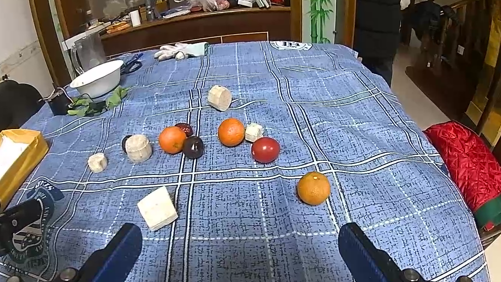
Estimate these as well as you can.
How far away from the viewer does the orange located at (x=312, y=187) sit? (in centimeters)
Approx. 20.6 cm.
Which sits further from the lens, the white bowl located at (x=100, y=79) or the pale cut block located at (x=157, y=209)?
The white bowl.
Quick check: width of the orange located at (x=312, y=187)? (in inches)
Approx. 1.2 in.
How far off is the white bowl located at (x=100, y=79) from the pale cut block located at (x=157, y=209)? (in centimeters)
Approx. 40.7 cm.
